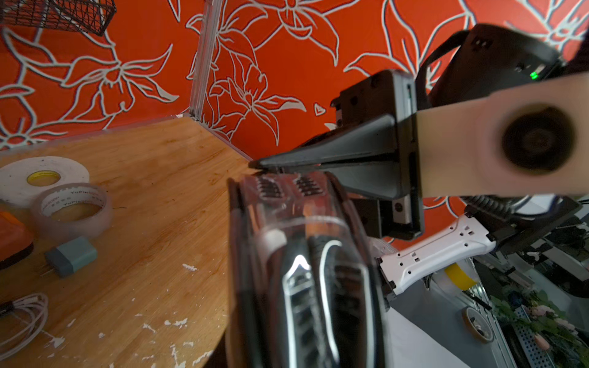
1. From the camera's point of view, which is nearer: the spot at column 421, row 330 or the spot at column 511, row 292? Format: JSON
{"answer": "spot at column 421, row 330"}
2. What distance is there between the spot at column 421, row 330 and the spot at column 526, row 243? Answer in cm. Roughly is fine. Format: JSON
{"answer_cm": 35}
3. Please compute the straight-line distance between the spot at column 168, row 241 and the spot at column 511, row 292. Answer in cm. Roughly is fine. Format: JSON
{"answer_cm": 153}
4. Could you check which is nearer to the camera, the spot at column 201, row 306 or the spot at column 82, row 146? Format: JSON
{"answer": "spot at column 201, row 306"}
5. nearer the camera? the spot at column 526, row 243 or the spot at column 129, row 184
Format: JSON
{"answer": "spot at column 526, row 243"}
